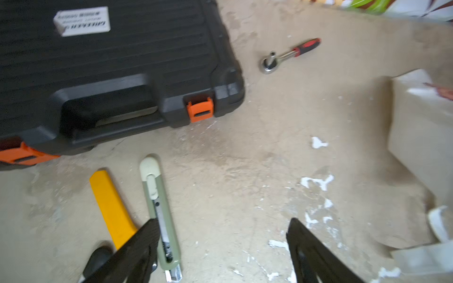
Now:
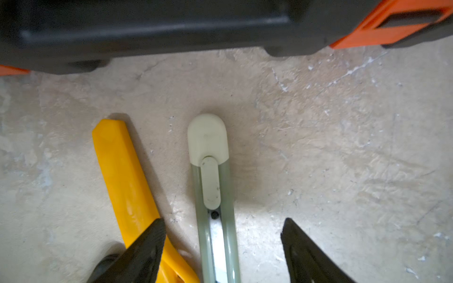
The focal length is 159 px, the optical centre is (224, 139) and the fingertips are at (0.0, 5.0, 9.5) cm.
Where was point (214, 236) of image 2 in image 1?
[158, 215]
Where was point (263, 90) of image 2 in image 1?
[173, 142]
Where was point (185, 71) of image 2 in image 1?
[136, 141]
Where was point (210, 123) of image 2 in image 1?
[149, 160]
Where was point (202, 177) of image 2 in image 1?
[148, 185]
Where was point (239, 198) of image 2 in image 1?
[170, 194]
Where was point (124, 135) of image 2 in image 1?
[107, 176]
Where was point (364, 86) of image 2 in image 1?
[215, 131]
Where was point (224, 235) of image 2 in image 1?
[163, 213]
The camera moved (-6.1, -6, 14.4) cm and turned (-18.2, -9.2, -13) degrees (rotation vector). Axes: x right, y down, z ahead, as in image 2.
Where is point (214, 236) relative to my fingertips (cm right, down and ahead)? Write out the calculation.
Same point in image 1: (158, 215)
Lens distortion: small
Without the rotation = (158, 215) rotated by (18.2, 9.2, 13) degrees = (182, 146)
Disparity in y = 146 − 236 = -90 px
Pixels from centre = 146 − 139 = 7 px
Depth = (focal length × move down − pixels from centre × move ahead) / disparity = (159 × (-6) − 7 × 14.4) / (-90) = (-954 − 100.8) / (-90) = -1054.8 / (-90) = 11.7 cm
Right of the camera ≈ -0.8 cm
Down from the camera ≈ 6.7 cm
From the fingertips = (right, down, depth) − fingertips = (-0.8, 6.7, 11.7) − (0.0, 5.0, 9.5) = (-0.8, 1.7, 2.2) cm
Between the fingers? no
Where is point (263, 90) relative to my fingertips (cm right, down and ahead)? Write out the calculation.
Same point in image 1: (173, 142)
Lens distortion: small
Without the rotation = (173, 142) rotated by (18.2, 9.2, 13) degrees = (204, 82)
Disparity in x = 204 − 263 = -59 px
Pixels from centre = 204 − 224 = -20 px
Depth = (focal length × move right − pixels from centre × move ahead) / disparity = (159 × (-6.1) − (-20) × 14.4) / (-59) = (-969.9 − (-288)) / (-59) = -681.9 / (-59) = 11.6 cm
Right of the camera ≈ 2.8 cm
Down from the camera ≈ -3.3 cm
From the fingertips = (right, down, depth) − fingertips = (2.8, -3.3, 11.6) − (0.0, 5.0, 9.5) = (2.8, -8.3, 2.1) cm
Between the fingers? no
